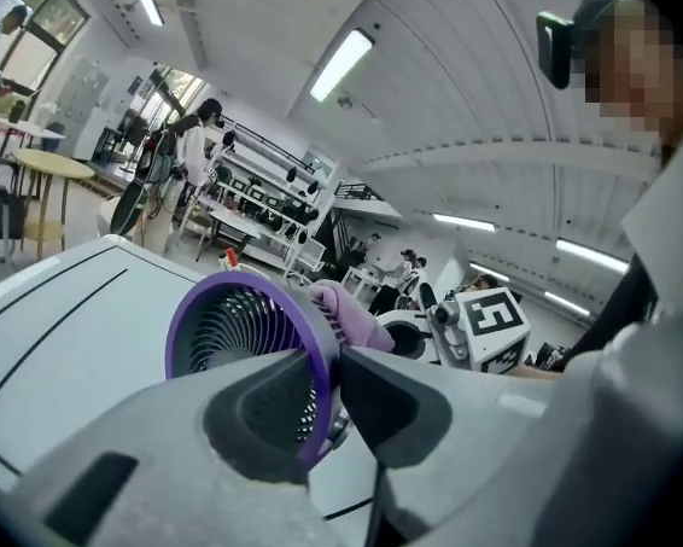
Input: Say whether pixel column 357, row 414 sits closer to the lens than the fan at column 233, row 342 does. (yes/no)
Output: Yes.
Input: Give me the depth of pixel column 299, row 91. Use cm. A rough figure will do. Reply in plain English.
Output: In this image, the depth of pixel column 299, row 91 is roughly 185 centimetres.
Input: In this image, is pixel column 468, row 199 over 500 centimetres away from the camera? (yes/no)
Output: No.
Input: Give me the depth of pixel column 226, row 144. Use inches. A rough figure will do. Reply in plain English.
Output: The distance from the camera to pixel column 226, row 144 is 81 inches.
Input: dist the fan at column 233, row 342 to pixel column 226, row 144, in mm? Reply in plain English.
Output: Going straight from the fan at column 233, row 342 to pixel column 226, row 144 covers 3249 millimetres.
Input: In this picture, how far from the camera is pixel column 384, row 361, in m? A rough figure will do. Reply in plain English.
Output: The camera is separated from pixel column 384, row 361 by 0.09 metres.
